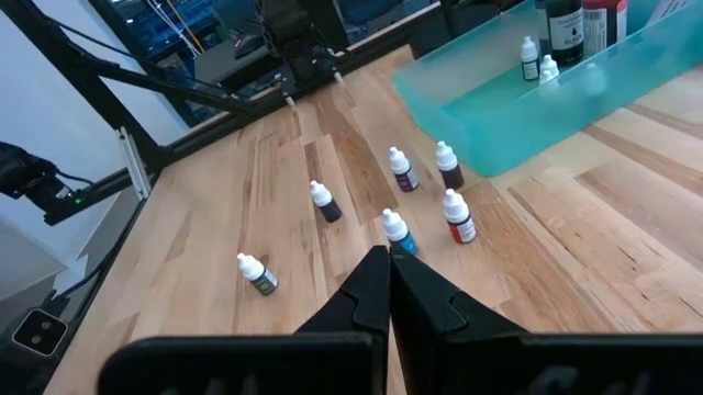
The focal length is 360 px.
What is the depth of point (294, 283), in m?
0.328
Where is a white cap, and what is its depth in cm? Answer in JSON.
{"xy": [393, 224], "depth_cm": 27.6}
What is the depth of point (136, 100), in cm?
255.7
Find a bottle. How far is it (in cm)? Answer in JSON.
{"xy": [259, 275], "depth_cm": 31.8}
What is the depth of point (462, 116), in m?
0.424
